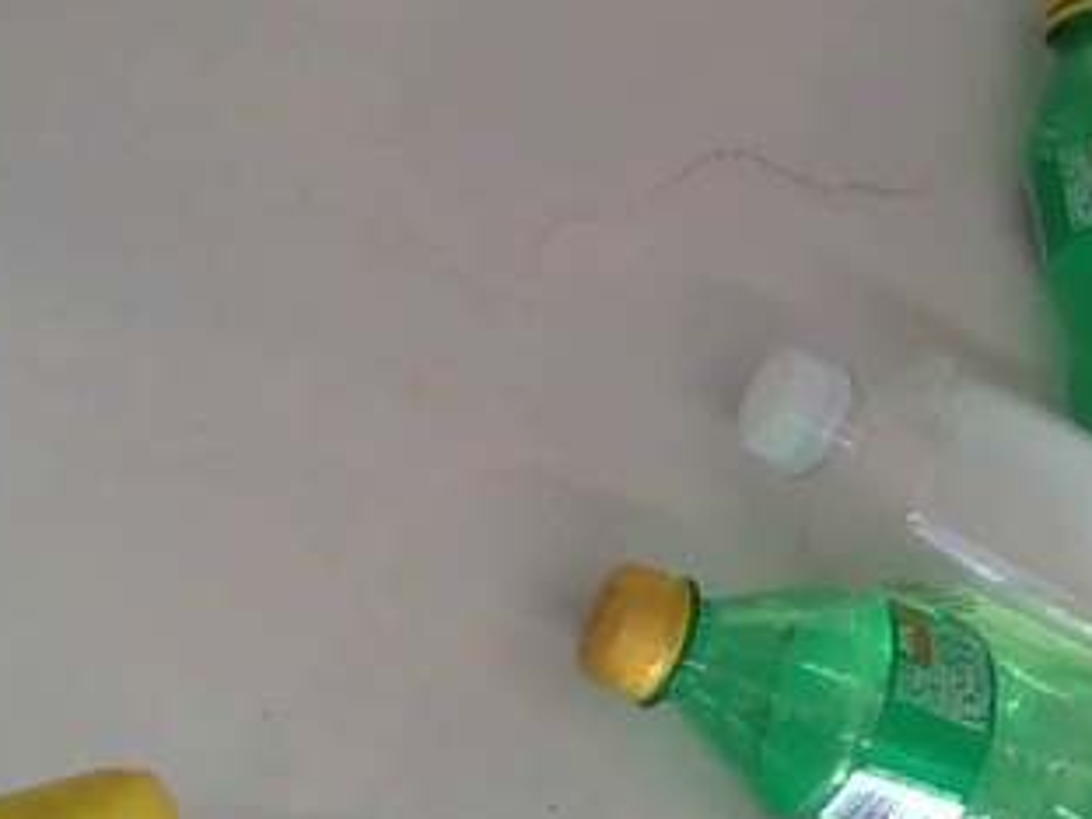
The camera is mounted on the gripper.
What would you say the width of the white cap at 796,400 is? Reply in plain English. Roughly 2.7 centimeters.
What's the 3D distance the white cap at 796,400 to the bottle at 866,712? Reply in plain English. The distance is about 7.9 centimeters.
